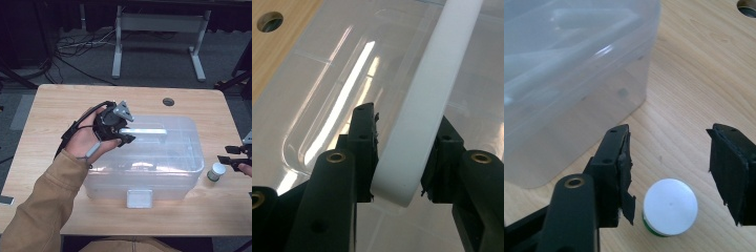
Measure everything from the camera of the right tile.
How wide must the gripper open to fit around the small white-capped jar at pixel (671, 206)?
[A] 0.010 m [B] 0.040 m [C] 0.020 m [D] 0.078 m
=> B
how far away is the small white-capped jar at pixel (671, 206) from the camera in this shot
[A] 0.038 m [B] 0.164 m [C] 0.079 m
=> B
